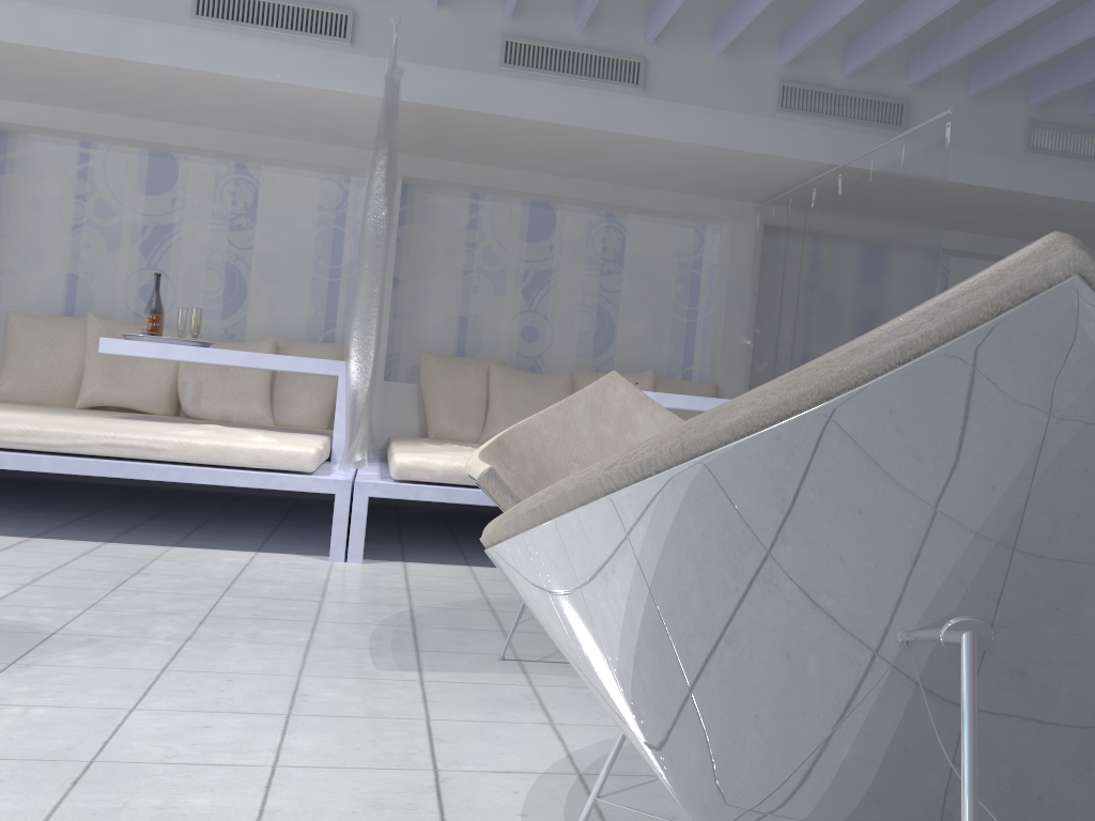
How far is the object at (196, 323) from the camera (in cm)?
425.8
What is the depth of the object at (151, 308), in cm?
426.6
